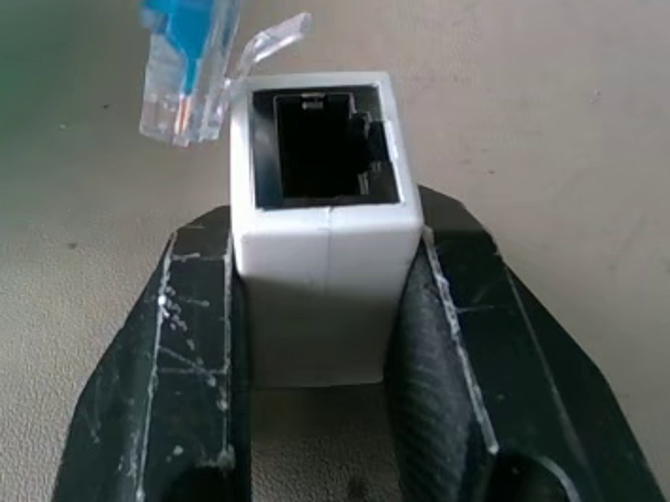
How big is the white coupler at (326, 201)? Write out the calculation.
Physical span ≈ 3.5 cm
Edges: (320, 72), (336, 383)
Span in pixels = √((336 - 320)² + (383 - 72)²) = 311 px
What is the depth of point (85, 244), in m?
0.11
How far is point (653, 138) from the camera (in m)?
0.11
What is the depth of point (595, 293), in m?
0.10
